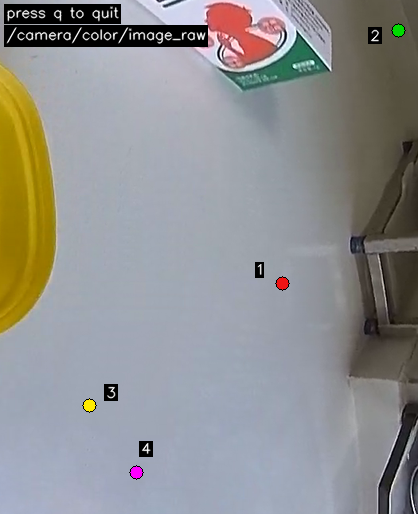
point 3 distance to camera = 6.3 inches
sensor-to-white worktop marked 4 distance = 7.0 inches
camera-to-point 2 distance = 17.3 inches
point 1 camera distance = 10.2 inches
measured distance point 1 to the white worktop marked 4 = 4.9 inches
